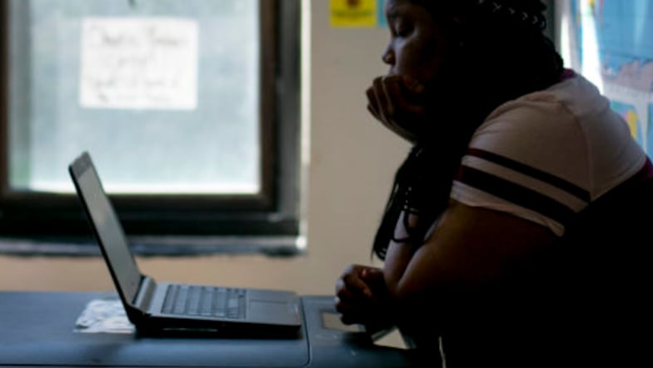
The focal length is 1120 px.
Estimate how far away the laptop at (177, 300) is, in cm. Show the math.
Edge pixels: (68, 171), (301, 331)
Actual size ≈ 42.5 cm
Size in the image = √((301 - 68)² + (331 - 171)²) = 283 px
Depth = focal length × actual size / size in the image = 1120 × 42.5 / 283 = 168.2 cm
